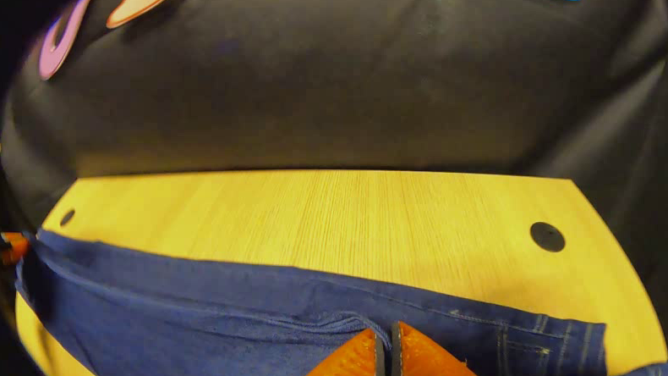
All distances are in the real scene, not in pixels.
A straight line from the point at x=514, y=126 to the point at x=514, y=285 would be 25.9 centimeters long.
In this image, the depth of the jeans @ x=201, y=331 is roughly 20.5 centimeters.
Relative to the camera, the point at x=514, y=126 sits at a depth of 32.6 centimeters.
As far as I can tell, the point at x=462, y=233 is 30.0 centimeters from the camera.
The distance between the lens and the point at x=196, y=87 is 30.8 centimeters.
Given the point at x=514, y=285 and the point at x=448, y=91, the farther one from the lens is the point at x=448, y=91.
